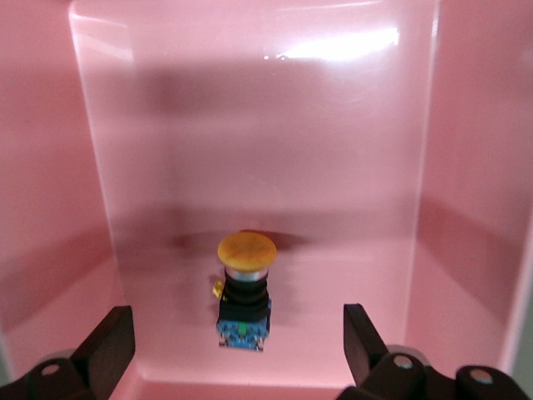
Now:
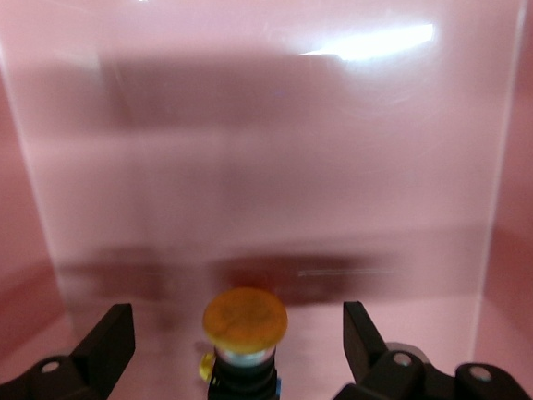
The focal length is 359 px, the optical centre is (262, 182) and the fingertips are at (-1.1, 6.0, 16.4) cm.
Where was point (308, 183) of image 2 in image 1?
[294, 158]
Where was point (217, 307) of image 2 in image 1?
[227, 242]
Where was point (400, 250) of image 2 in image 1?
[358, 208]
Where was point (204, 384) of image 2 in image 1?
[216, 307]
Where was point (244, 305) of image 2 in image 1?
[246, 241]
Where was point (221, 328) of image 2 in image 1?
[229, 254]
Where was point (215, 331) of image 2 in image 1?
[225, 256]
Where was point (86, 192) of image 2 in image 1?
[134, 162]
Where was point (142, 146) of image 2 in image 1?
[177, 128]
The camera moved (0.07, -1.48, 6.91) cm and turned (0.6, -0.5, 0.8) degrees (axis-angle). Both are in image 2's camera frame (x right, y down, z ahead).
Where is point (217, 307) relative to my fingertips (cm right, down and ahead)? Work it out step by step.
Match in image 1: (227, 242)
Lens distortion: small
Without the rotation = (227, 242) rotated by (-0.6, 0.5, -0.8) degrees = (231, 246)
Shift in y = 246 - 307 = -61 px
Pixels from centre = 246 - 182 = 64 px
Depth = (focal length × move down - pixels from centre × move ahead) / shift = (359 × (-1.48) - 64 × 6.91) / (-61) = (-531.32 - 442.24) / (-61) = -973.56 / (-61) = 16.0 cm
Right of the camera = (x - centre x) × depth / focal length = (217 - 262) × 16.0 / 359 = -2.0 cm
Down from the camera = (y - centre y) × depth / focal length = (307 - 182) × 16.0 / 359 = 5.6 cm
Offset = (right, down, depth) - fingertips = (-2.0, 5.6, 16.0) - (-1.1, 6.0, 16.4) = (-0.9, -0.4, -0.4) cm
Between the fingers? yes
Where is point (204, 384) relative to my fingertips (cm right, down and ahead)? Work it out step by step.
Match in image 1: (216, 307)
Lens distortion: small
Without the rotation = (216, 307) rotated by (-0.6, 0.5, -0.8) degrees = (221, 312)
Shift in y = 312 - 384 = -72 px
Pixels from centre = 312 - 182 = 130 px
Depth = (focal length × move down - pixels from centre × move ahead) / shift = (359 × (-1.48) - 130 × 6.91) / (-72) = (-531.32 - 898.3) / (-72) = -1429.62 / (-72) = 19.9 cm
Right of the camera = (x - centre x) × depth / focal length = (204 - 262) × 19.9 / 359 = -3.2 cm
Down from the camera = (y - centre y) × depth / focal length = (384 - 182) × 19.9 / 359 = 11.2 cm
Offset = (right, down, depth) - fingertips = (-3.2, 11.2, 19.9) - (-1.1, 6.0, 16.4) = (-2.1, 5.2, 3.5) cm
Between the fingers? no
